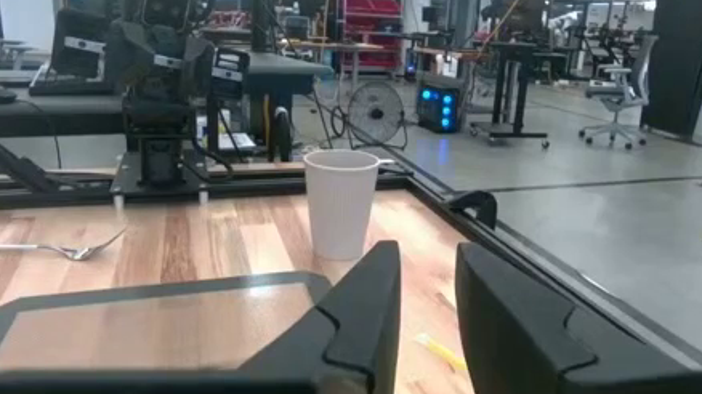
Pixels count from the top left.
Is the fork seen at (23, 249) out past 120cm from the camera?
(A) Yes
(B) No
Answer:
(B)
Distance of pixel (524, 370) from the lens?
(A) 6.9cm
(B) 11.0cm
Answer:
(A)
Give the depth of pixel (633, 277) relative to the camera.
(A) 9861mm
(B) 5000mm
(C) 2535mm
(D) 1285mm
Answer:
(C)
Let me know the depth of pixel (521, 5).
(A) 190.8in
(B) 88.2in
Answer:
(A)
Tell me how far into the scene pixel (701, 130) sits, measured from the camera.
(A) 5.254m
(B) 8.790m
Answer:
(A)
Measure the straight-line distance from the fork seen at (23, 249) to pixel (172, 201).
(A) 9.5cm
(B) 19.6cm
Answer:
(B)
